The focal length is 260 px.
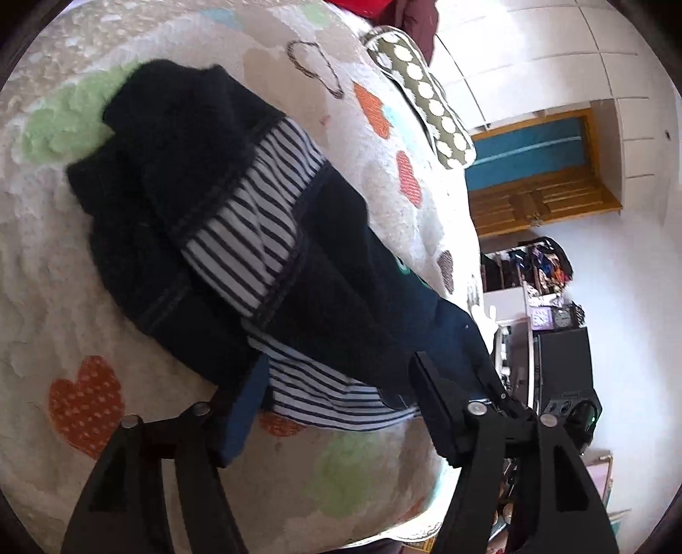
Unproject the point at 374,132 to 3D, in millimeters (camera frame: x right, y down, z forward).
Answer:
(46, -204, 302)

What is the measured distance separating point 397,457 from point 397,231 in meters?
0.253

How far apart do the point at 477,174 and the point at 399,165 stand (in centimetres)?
317.7

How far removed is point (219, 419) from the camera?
6.9cm

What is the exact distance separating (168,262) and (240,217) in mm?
35

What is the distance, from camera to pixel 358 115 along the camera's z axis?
0.281 metres

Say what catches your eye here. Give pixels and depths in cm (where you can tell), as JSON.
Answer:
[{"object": "cream quilt", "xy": [51, 298]}, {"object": "pants", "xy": [205, 205], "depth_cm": 9.0}]

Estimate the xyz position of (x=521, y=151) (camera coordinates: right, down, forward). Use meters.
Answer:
(2.156, -1.597, 2.240)

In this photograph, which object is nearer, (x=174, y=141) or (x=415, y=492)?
(x=174, y=141)

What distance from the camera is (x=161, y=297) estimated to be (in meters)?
0.086

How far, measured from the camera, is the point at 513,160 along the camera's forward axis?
7.836ft

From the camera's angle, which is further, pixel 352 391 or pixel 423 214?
pixel 423 214

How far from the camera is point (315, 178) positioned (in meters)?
0.148

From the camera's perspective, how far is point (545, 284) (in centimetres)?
163.7

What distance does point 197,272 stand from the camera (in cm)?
9.4

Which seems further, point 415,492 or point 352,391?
point 415,492

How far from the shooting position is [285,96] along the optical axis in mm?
184

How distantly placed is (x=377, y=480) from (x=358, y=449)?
0.055m
